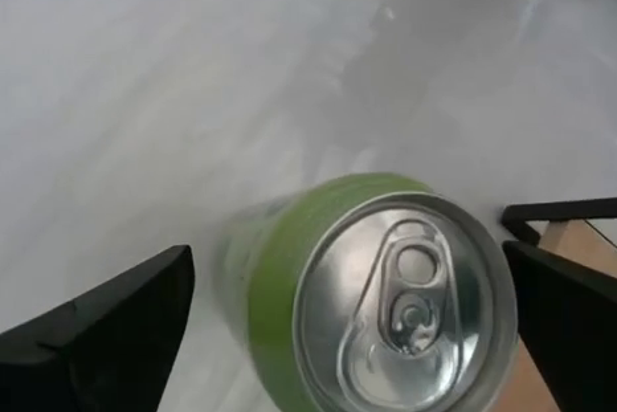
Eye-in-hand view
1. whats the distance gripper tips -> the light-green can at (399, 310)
Around 2.6 cm, I'd say.
